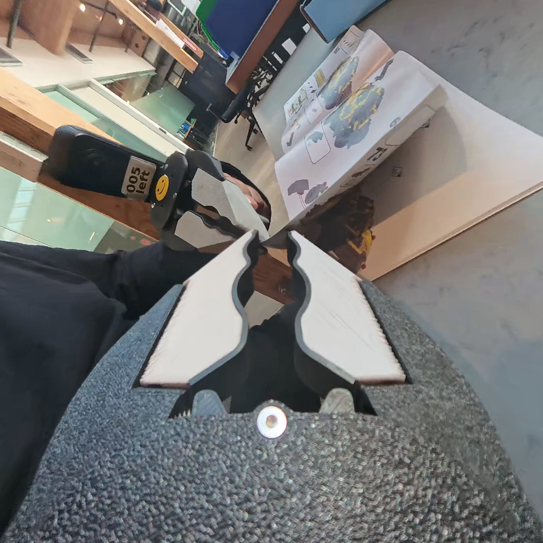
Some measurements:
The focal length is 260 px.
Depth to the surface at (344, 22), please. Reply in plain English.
The camera sees the surface at (344, 22) at a depth of 31.5 centimetres.
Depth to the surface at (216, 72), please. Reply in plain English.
The camera sees the surface at (216, 72) at a depth of 297.6 centimetres.
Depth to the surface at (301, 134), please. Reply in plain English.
The camera sees the surface at (301, 134) at a depth of 26.3 centimetres.
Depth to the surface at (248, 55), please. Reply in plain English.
The camera sees the surface at (248, 55) at a depth of 54.4 centimetres.
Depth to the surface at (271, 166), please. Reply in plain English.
The camera sees the surface at (271, 166) at a depth of 238.4 centimetres.
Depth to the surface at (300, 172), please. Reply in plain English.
The camera sees the surface at (300, 172) at a depth of 20.3 centimetres.
